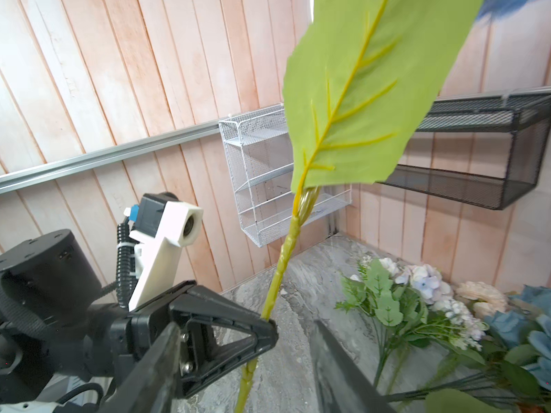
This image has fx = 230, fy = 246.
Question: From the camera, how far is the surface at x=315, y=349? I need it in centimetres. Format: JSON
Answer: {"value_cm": 9.2}

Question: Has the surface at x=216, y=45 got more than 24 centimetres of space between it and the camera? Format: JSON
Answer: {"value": true}

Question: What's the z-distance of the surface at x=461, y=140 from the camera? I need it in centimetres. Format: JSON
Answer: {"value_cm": 52.2}

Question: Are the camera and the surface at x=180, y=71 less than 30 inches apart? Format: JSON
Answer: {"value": true}

